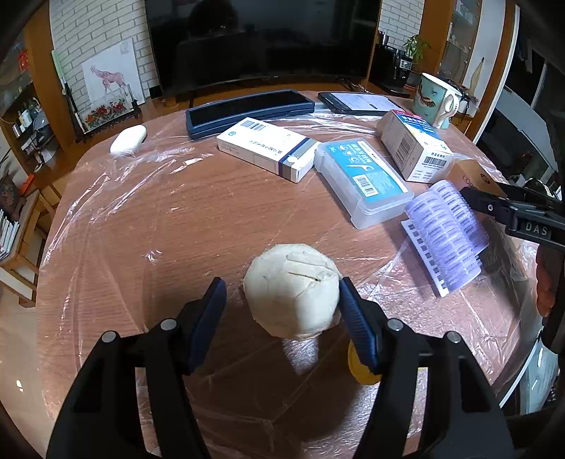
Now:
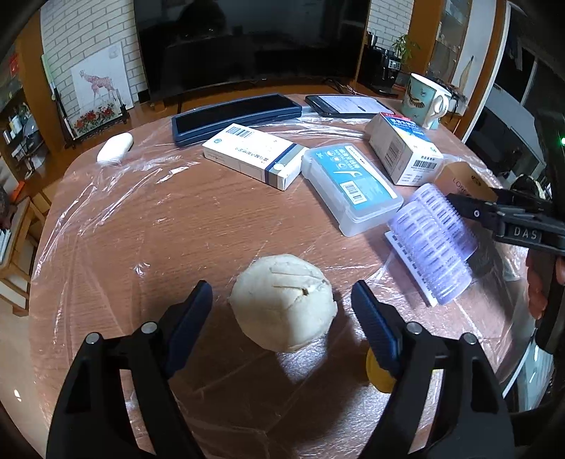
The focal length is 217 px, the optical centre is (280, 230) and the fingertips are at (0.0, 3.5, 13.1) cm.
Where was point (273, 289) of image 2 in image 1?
[287, 276]
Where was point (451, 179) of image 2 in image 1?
[461, 176]
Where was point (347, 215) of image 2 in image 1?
[359, 208]
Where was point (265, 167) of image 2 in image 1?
[278, 159]
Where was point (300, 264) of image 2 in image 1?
[315, 254]
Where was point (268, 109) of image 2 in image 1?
[281, 105]
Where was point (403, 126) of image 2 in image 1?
[414, 124]
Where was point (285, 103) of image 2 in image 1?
[298, 99]
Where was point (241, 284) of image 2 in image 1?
[255, 271]
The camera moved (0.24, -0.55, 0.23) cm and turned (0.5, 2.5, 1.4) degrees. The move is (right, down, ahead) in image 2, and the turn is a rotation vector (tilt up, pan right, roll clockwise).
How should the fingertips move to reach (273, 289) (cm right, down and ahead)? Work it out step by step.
In image 1: (287, 276)
Lens distortion: too large to triangulate
Depth ≈ 10.8 cm
Right of the camera ≈ -0.4 cm
Down from the camera ≈ 3.1 cm
Offset = (right, down, depth) − fingertips = (-0.4, 3.1, 10.8) − (0.0, 3.5, 13.1) = (-0.4, -0.4, -2.3) cm
Between the fingers? maybe
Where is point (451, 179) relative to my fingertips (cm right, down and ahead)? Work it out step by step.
In image 1: (461, 176)
Lens distortion: too large to triangulate
Depth ≈ 14.9 cm
Right of the camera ≈ 15.6 cm
Down from the camera ≈ -4.6 cm
Offset = (right, down, depth) − fingertips = (15.6, -4.6, 14.9) − (0.0, 3.5, 13.1) = (15.6, -8.1, 1.8) cm
Between the fingers? no
